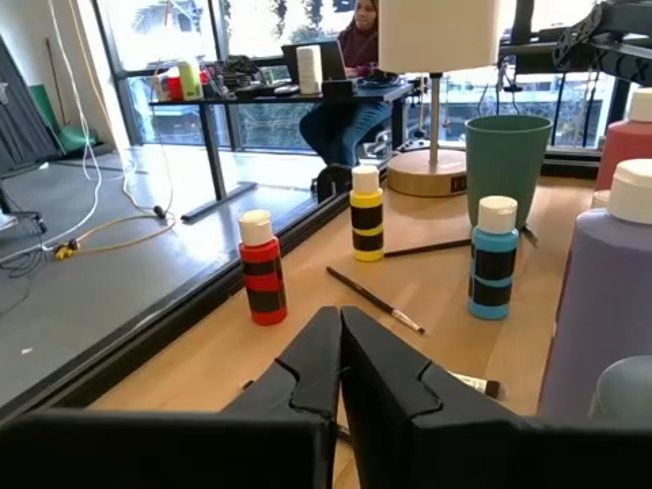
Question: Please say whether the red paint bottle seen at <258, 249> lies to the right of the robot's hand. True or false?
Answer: false

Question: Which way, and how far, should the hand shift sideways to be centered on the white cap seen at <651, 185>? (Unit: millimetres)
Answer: 139 millimetres to the right

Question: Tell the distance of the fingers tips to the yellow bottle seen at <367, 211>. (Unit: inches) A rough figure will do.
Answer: 14 inches

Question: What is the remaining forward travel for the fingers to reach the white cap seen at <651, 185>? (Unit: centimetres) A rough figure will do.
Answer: 8 centimetres

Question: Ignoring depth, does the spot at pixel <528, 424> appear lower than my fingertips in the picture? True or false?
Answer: true

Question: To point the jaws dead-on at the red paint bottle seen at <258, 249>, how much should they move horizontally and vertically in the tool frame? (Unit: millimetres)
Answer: 41 millimetres to the left; 68 millimetres down

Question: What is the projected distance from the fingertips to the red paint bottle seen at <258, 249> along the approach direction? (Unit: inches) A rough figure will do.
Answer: 10 inches

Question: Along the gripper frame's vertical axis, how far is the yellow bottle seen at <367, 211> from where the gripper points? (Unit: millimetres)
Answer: 62 millimetres down

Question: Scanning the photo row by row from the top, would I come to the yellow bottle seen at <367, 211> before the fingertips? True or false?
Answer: true

